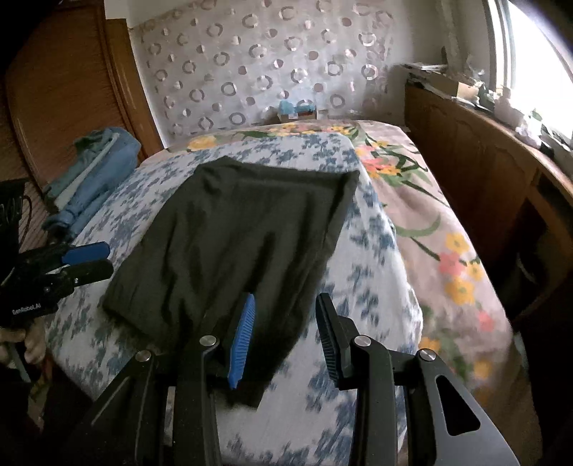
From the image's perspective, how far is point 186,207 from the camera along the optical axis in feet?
0.802

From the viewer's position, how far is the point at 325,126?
1.104 m

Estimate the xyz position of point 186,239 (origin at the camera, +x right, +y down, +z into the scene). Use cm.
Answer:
(-10.1, -0.6, 21.1)

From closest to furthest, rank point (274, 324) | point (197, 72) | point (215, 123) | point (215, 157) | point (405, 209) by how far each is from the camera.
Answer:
point (274, 324), point (215, 157), point (405, 209), point (197, 72), point (215, 123)

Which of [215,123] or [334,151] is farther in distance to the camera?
[215,123]

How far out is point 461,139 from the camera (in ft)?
2.852

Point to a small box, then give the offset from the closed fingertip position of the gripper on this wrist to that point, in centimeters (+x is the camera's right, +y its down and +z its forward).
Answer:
(297,111), offset (9.4, -112.2, 144.3)

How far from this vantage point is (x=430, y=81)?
1.009 m

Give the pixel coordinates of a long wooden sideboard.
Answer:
(484, 161)

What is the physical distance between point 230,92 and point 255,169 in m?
1.807

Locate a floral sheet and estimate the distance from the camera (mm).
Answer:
(448,251), 451 mm

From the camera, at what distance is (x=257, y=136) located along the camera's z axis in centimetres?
109.9

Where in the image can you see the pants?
[244,233]

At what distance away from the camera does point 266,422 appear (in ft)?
0.333

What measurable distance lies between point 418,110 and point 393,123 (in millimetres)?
341

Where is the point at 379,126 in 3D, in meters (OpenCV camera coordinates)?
(0.526, -0.669, 1.046)

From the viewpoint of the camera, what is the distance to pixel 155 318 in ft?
0.502

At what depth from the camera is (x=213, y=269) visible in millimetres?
182

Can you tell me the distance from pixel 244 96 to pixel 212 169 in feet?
5.753

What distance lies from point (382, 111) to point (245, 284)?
1.995 m

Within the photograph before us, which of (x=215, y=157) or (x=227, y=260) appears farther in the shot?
(x=215, y=157)
